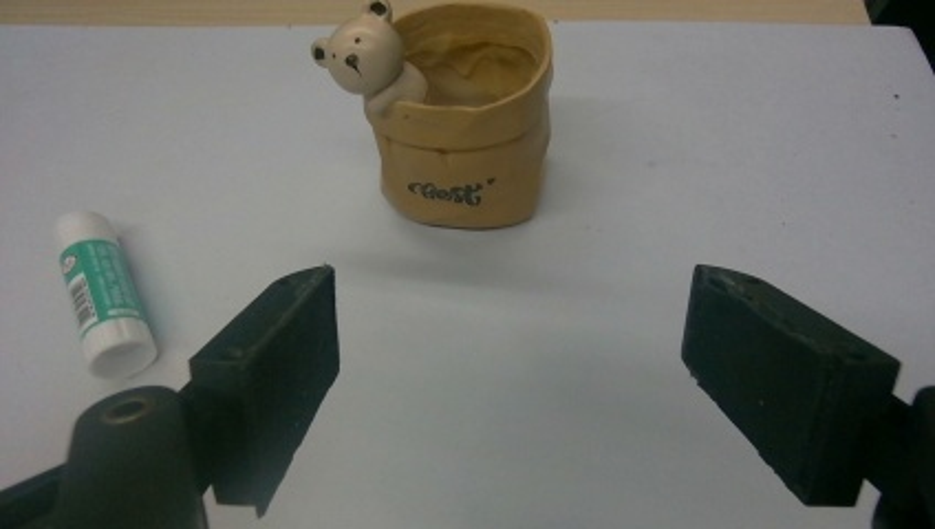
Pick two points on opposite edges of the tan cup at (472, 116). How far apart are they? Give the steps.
True span ≈ 6.4 cm
Edge pixels: (387, 113), (548, 119)
Apparent span = sqrt((548 - 387)^2 + (119 - 113)^2) = 161 px
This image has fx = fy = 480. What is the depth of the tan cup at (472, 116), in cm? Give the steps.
Distance from the camera = focal length * true span / apparent span = 480 * 6.4 / 161 = 19.1 cm
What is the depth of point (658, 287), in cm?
20.4
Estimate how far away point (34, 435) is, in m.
0.21
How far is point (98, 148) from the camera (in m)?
0.32
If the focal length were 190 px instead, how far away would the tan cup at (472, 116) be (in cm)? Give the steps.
Distance from the camera = focal length * true span / apparent span = 190 * 6.4 / 161 = 7.6 cm
